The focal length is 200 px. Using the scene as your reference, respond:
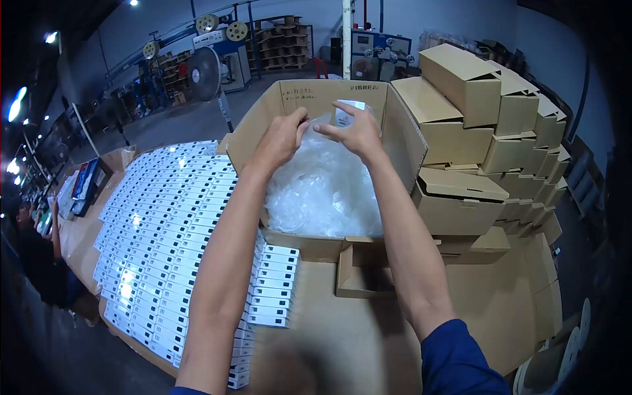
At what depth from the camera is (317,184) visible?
0.48 meters

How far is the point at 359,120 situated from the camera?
0.33 metres

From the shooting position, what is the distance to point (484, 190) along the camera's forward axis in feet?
0.87

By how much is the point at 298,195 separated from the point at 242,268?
0.23 metres

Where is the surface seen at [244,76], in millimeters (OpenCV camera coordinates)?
(-1501, -2723, 3779)

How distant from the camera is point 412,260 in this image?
0.818 feet

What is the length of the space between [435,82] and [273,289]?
0.58 m

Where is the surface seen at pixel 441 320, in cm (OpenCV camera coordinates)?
(16.9, 15.9, 18.6)

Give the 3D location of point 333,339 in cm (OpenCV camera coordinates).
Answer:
(5.6, 34.7, 40.7)

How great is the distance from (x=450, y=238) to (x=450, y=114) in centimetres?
30.0

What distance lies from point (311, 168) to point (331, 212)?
12.4 centimetres

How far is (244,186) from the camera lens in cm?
29.3

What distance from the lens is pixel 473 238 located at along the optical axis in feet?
1.28

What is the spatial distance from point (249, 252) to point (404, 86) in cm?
45.6

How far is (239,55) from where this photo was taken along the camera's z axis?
3265mm

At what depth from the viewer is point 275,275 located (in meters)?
0.44

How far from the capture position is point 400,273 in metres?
0.26

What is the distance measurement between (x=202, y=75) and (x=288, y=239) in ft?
4.43
